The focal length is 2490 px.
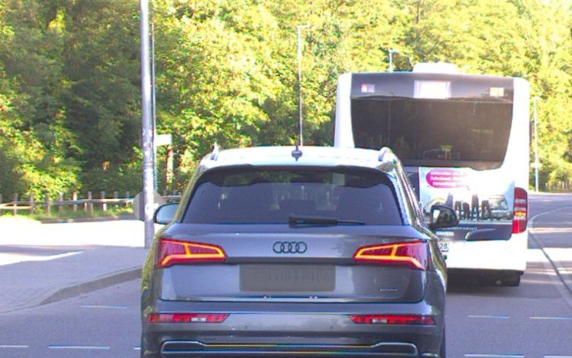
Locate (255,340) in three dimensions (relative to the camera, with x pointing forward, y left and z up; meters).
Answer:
(14.16, 0.17, -0.91)

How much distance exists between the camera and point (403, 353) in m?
14.2

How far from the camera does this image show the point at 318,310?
1412cm

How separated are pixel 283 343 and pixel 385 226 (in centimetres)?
89

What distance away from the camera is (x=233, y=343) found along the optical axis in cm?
1420

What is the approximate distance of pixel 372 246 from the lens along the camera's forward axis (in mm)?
14257

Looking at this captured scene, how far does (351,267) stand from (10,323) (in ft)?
29.8

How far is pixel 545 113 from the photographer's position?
31156mm

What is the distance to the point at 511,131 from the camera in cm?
3116

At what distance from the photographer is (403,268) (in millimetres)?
14237

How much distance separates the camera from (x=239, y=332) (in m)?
14.1

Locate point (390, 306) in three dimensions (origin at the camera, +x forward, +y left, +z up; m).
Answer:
(14.16, -0.60, -0.72)

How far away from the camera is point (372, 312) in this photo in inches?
556

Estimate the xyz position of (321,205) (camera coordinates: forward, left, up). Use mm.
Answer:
(14416, -210, -152)
